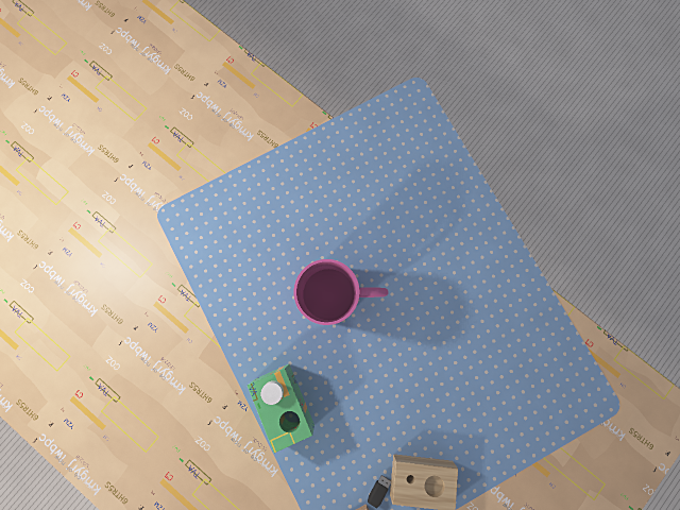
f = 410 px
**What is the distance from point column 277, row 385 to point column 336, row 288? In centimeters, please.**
14

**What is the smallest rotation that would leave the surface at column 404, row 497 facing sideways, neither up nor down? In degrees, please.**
90

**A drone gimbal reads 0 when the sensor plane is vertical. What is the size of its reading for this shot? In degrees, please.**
83

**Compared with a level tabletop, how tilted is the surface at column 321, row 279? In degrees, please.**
0

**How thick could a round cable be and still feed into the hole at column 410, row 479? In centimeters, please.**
1

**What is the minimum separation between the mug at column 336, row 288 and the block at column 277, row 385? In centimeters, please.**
7

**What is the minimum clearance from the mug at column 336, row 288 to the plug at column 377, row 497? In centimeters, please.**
20

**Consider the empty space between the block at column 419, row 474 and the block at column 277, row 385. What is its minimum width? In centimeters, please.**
11

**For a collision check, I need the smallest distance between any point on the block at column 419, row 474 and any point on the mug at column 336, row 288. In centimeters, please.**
18

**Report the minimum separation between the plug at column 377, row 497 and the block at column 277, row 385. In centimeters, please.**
10

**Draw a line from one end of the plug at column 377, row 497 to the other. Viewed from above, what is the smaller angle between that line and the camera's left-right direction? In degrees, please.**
60

